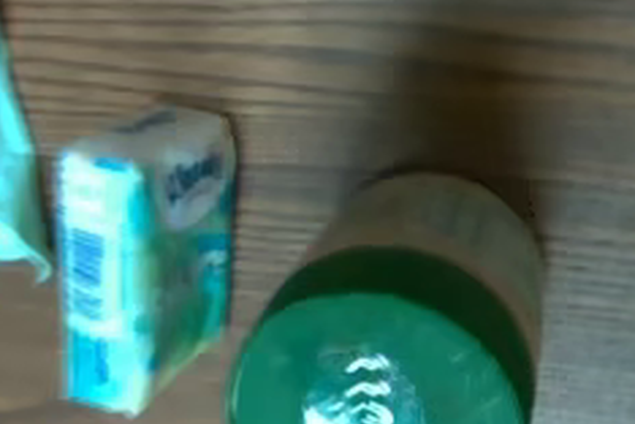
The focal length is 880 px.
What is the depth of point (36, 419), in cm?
31.4
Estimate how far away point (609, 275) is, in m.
0.25
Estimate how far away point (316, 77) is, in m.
0.25
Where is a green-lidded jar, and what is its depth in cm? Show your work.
Location: (383, 381)
Endpoints: (249, 340), (533, 381)
Size in pixels = √((533 - 249)² + (381 - 340)²) = 287 px
True size ≈ 6.0 cm
Distance from the camera = focal length × true size / size in pixels = 880 × 6.0 / 287 = 18.4 cm
